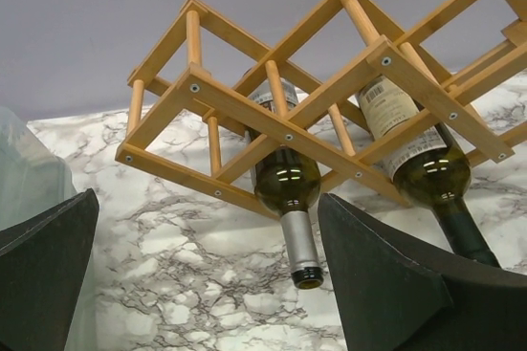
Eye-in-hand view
For the fingers to line up with the wine rack near (394, 54), the hand should shift 13.8 cm to the right.
Aligning the TCP with the bottle near (429, 171) requires a shift to the right.
For the fingertips to be even with the bottle near (429, 171), the arm must advance 14.2 cm.
